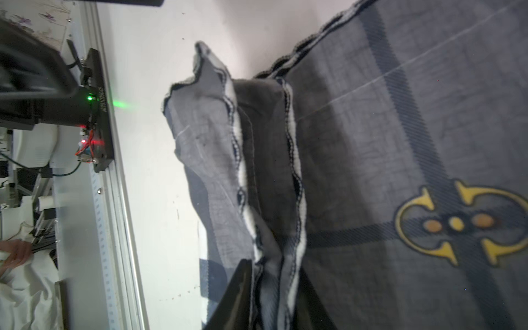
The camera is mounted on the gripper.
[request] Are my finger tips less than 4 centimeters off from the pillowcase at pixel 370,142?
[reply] no
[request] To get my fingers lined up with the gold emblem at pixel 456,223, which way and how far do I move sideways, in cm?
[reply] right 7.7 centimeters
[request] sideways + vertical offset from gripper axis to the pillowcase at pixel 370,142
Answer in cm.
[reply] right 5.1 centimeters / up 5.6 centimeters
